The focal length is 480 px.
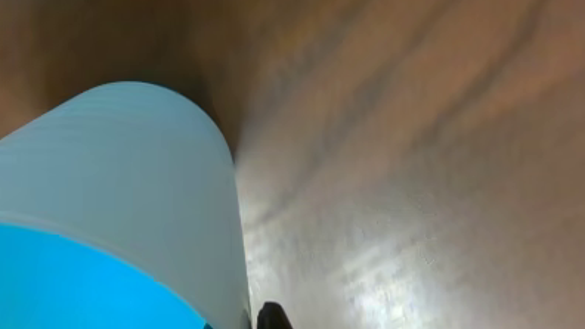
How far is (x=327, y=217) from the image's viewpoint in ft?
0.525

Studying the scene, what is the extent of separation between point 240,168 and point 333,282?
5.4cm

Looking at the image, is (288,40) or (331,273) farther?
(331,273)

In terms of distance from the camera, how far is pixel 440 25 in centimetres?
13.8

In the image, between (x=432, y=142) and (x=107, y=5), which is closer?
(x=107, y=5)

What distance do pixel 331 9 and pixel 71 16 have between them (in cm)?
7.3

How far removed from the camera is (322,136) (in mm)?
149

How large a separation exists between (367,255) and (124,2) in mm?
111

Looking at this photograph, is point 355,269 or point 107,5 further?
point 355,269

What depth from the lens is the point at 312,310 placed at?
17.5 cm

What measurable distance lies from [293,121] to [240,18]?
0.034m

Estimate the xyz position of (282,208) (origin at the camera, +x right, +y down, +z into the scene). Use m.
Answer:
(-0.004, 0.015, 0.158)

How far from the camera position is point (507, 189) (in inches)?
6.27

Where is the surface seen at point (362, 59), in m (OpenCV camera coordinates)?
(0.020, -0.030, 0.140)

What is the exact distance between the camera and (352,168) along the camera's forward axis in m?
0.154

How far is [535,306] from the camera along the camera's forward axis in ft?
0.585

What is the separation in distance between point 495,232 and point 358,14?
86 millimetres

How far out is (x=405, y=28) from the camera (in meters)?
0.138

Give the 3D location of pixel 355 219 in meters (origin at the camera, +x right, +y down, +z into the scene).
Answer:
(0.020, 0.018, 0.161)

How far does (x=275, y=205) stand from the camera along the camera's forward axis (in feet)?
0.516

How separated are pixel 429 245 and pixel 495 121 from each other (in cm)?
4.6
